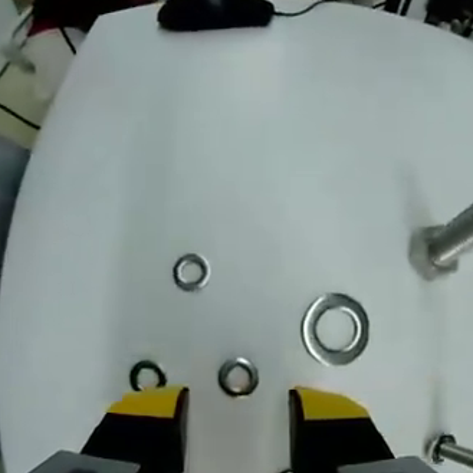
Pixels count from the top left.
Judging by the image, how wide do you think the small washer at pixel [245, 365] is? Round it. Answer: 2 centimeters
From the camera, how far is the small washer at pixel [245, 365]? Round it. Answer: 14 centimeters
